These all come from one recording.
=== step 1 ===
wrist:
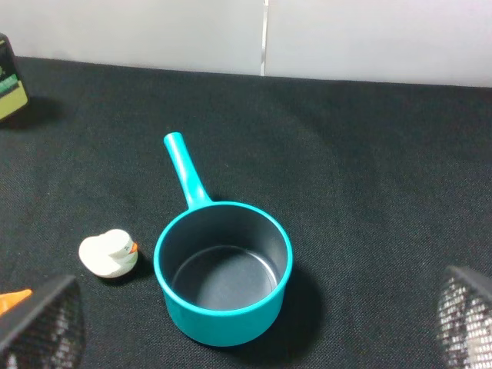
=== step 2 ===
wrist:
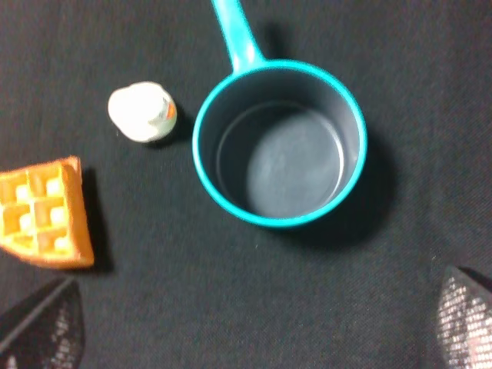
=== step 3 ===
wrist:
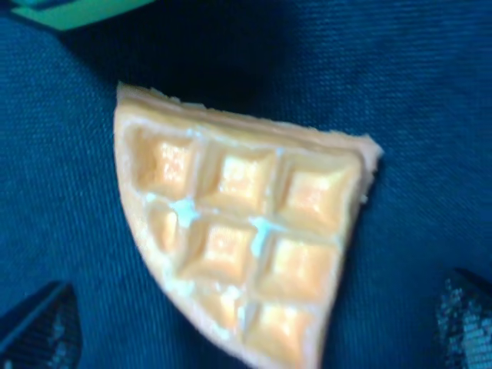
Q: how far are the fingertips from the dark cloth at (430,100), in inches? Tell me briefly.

About 3.7 inches.

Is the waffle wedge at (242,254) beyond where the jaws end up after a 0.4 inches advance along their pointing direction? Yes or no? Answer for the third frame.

Yes

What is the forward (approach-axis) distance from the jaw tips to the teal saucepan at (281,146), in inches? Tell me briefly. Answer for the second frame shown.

Around 9.5 inches to go.

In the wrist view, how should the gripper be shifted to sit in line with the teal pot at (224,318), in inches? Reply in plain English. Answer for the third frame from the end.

0.6 inches left and 5.8 inches down to line up with the teal pot at (224,318).

